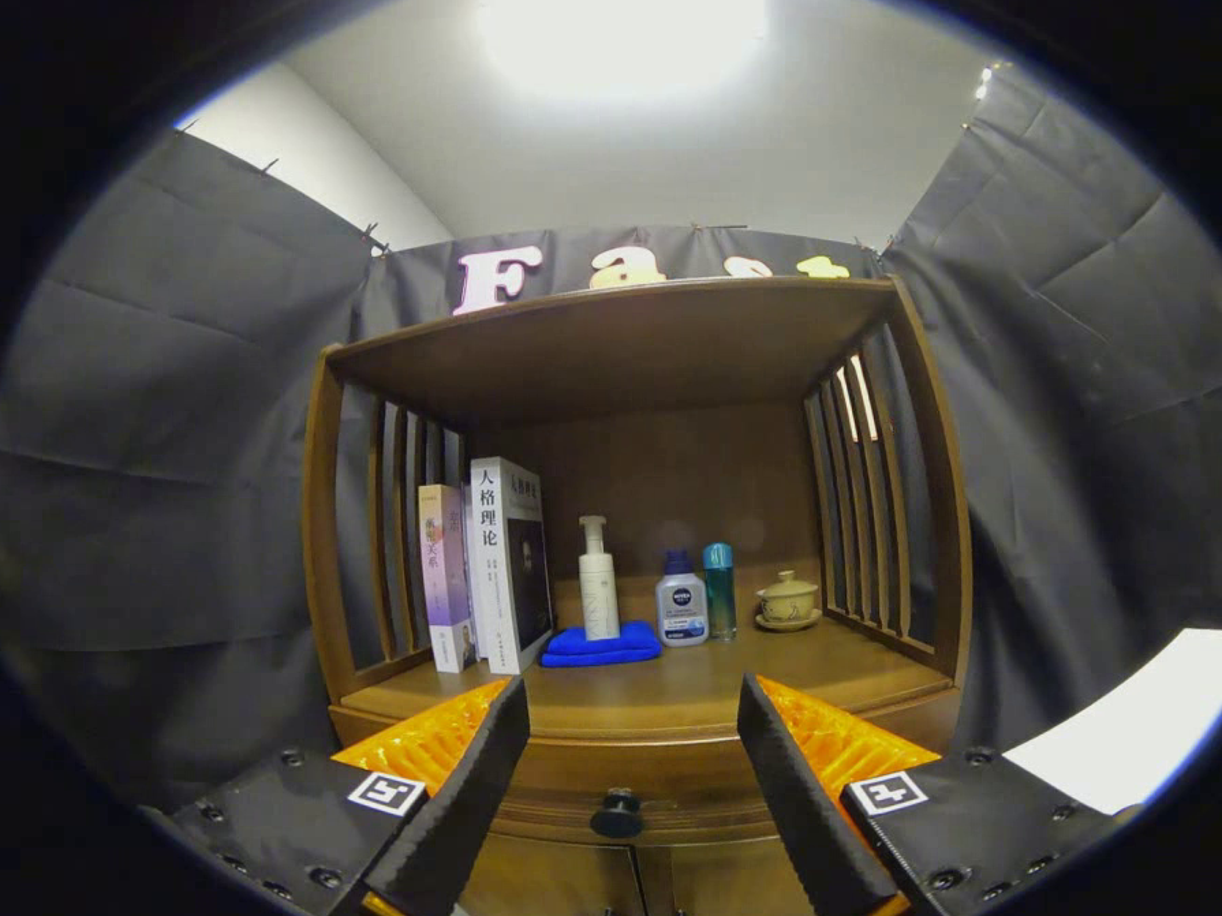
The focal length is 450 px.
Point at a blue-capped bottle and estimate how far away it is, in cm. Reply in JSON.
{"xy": [720, 564], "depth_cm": 54.1}
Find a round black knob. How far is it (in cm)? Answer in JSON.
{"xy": [616, 823], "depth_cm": 25.9}
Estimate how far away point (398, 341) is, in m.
0.35
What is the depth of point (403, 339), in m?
0.35
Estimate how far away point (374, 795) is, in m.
0.06
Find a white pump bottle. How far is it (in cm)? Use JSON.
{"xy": [593, 564], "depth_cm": 54.7}
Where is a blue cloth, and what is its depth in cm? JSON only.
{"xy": [574, 653], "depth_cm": 47.5}
